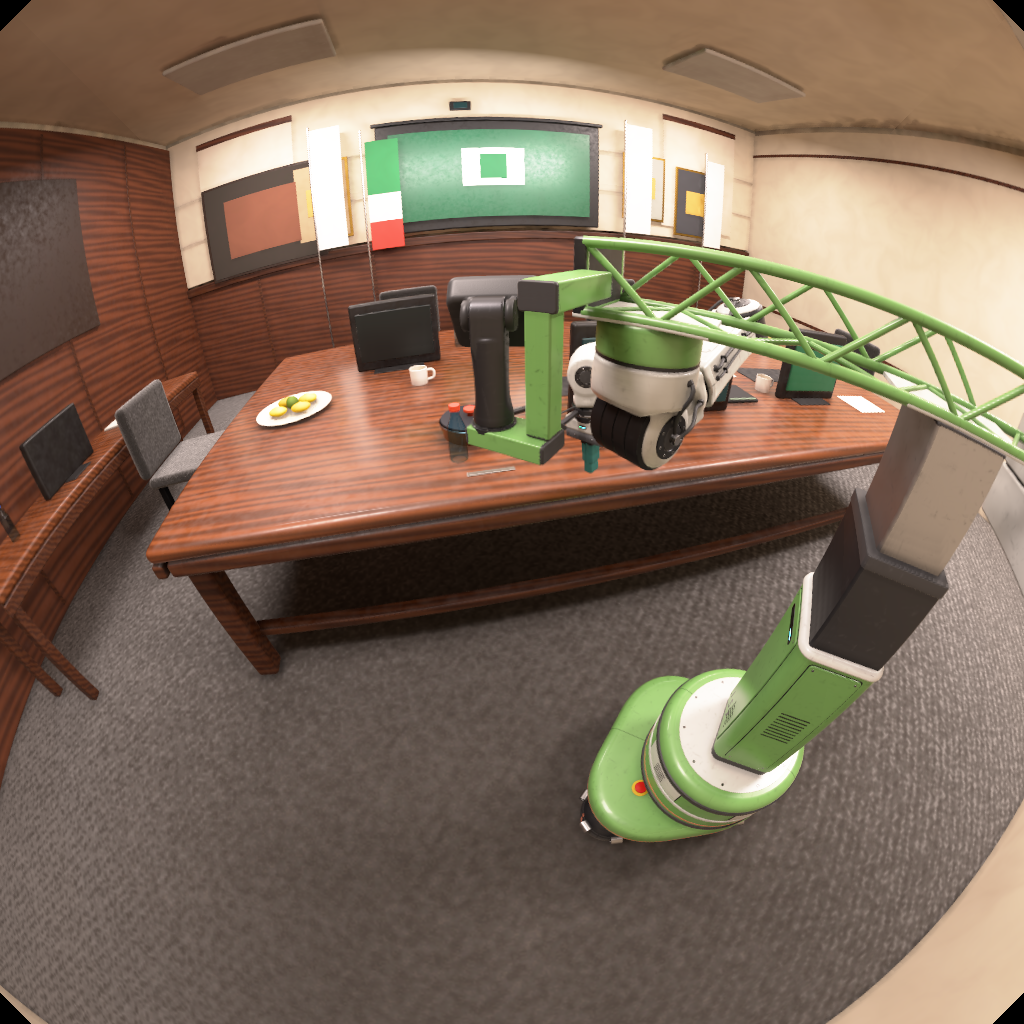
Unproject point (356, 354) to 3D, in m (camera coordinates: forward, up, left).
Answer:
(1.948, 0.799, 0.789)

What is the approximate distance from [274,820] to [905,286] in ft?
18.869

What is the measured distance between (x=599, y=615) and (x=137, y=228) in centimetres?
494.0

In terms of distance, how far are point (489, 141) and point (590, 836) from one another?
17.034 ft

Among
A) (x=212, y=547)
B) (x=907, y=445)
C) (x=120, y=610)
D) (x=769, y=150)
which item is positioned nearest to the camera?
(x=907, y=445)

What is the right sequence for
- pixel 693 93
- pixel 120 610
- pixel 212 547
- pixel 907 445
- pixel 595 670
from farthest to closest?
1. pixel 693 93
2. pixel 120 610
3. pixel 595 670
4. pixel 212 547
5. pixel 907 445

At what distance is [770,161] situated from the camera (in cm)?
332.0

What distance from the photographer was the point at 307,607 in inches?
69.60

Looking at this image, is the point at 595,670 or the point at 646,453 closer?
the point at 646,453

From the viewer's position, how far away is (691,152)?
3.481 meters

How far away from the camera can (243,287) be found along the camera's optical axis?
3531 millimetres

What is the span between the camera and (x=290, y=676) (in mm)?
1472

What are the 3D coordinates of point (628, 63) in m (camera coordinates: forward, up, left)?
(2.210, 4.146, -1.077)

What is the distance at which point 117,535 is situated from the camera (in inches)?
86.22

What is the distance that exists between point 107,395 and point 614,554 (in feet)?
12.735

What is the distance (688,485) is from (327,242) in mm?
4156

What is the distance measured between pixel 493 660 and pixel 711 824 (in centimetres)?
100.3

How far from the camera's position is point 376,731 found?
131.4cm

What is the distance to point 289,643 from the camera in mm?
1603

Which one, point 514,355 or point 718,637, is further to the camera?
point 514,355

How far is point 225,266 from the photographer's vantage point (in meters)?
3.272

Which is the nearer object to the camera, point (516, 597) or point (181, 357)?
point (516, 597)

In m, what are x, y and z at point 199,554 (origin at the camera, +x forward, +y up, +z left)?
(0.998, -0.124, 0.912)
